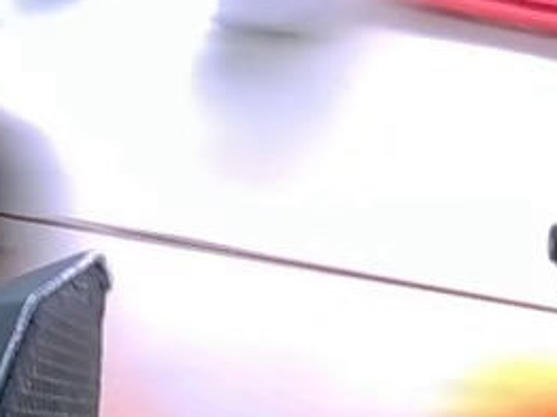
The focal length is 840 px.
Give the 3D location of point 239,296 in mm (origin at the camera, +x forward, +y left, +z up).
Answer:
(277, 13, -29)

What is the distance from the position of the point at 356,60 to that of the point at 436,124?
0.211ft

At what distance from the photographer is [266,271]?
0.941 feet

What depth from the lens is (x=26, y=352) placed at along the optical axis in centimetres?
7.4

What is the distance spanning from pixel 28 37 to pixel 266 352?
25.1 centimetres

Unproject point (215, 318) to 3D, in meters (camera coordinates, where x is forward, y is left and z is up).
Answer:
(0.270, 0.020, -0.035)

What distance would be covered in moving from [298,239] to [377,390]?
0.237 feet

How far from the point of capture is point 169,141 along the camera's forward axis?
13.77 inches

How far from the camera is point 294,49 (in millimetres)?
411

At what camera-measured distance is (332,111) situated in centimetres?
36.6

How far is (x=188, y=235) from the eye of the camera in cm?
30.2

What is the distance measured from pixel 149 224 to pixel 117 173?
0.04 m

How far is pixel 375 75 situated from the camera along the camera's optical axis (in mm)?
391

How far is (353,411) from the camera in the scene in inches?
9.37

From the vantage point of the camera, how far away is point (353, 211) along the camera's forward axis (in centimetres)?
31.1

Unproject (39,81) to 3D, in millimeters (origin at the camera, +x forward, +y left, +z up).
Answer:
(392, 113, 60)

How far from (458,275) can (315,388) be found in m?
0.07

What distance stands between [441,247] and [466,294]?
2.4cm
